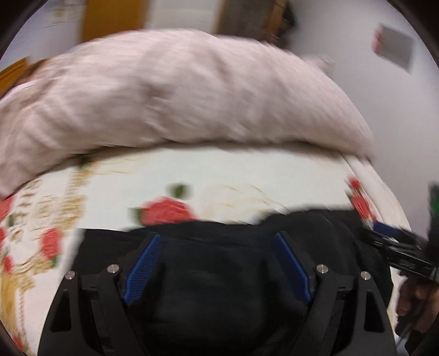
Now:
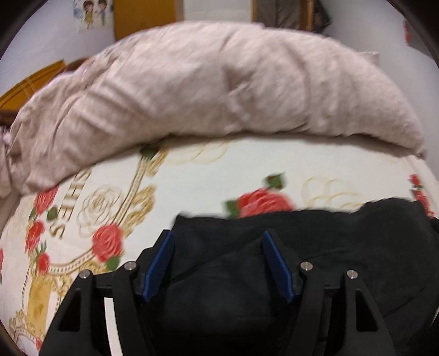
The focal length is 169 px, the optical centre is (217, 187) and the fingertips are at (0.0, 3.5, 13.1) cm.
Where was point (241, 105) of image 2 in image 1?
[159, 118]
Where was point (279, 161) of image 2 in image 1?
[192, 170]
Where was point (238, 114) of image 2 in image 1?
[156, 126]
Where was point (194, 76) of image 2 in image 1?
[116, 93]
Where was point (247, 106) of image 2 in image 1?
[165, 119]
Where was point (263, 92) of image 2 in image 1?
[180, 104]
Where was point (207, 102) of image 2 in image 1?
[127, 117]
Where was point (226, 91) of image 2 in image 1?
[145, 105]
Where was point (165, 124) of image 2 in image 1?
[94, 139]
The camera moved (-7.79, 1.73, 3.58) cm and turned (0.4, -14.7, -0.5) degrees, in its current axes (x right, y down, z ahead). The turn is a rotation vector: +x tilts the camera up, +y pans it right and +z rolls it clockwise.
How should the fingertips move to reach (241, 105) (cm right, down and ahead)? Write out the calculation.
Match in image 1: (159, 118)
Lens distortion: too large to triangulate
Depth ≈ 28.7 cm
Right of the camera ≈ 4.4 cm
Down from the camera ≈ -15.4 cm
From the fingertips = (right, down, depth) - fingertips = (4.4, -15.4, 28.7) - (0.0, 3.5, 13.1) = (4.4, -18.9, 15.6) cm
Between the fingers? no
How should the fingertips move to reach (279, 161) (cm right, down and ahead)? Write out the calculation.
Match in image 1: (192, 170)
Lens distortion: too large to triangulate
Depth ≈ 28.7 cm
Right of the camera ≈ 11.1 cm
Down from the camera ≈ -4.6 cm
From the fingertips = (right, down, depth) - fingertips = (11.1, -4.6, 28.7) - (0.0, 3.5, 13.1) = (11.1, -8.1, 15.6) cm
Between the fingers? no
